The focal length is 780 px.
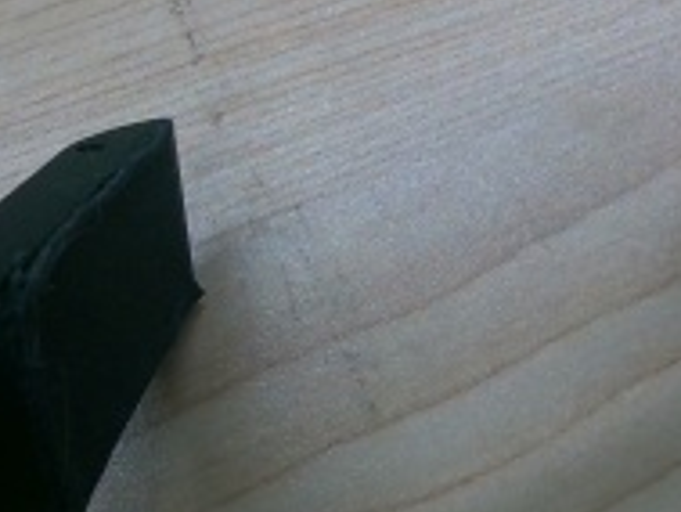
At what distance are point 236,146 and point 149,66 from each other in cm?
1.9

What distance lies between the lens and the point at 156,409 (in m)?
0.10

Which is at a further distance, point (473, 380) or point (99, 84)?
point (99, 84)

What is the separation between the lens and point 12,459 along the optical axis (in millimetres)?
72

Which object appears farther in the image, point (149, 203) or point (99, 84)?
point (99, 84)

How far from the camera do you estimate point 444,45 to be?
11.4 cm

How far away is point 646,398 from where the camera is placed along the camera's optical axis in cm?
9.4

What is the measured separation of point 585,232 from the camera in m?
0.10

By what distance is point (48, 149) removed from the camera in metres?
0.12

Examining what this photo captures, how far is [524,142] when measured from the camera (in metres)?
0.11

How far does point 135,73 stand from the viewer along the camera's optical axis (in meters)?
0.12

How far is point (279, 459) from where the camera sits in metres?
0.10

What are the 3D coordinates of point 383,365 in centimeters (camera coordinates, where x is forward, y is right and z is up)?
(9.9, 0.6, -1.4)

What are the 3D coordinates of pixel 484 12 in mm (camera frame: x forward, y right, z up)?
(115, 22, 37)

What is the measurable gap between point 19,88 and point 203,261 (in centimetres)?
4.0

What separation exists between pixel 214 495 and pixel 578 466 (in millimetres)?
43

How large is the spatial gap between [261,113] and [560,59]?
0.04 m

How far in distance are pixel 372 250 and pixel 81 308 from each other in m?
0.04

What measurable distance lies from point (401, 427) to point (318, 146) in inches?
1.59

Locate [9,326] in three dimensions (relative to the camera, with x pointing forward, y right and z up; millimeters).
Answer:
(68, -26, -5)
